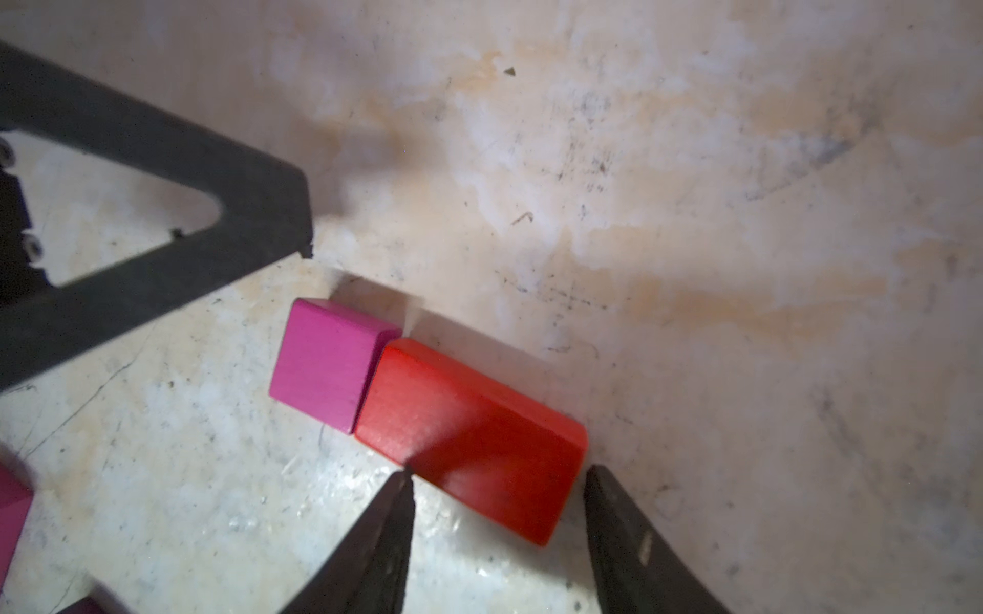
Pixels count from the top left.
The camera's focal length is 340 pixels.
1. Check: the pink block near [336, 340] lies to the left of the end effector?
yep
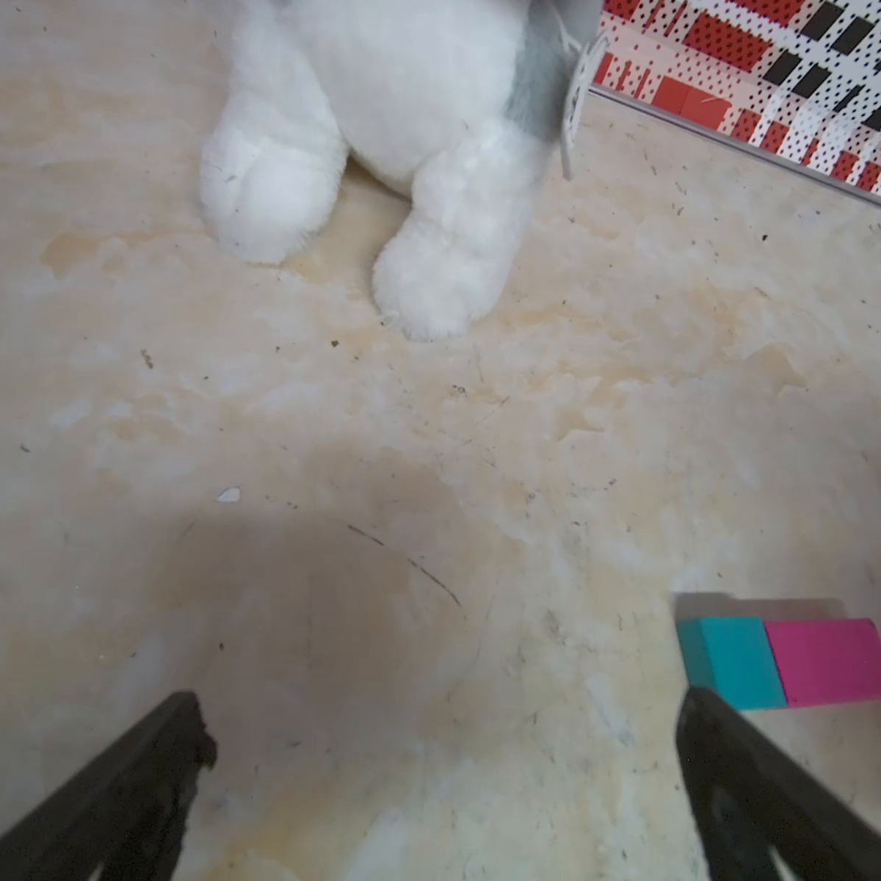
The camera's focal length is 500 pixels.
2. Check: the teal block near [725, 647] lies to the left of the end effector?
nope
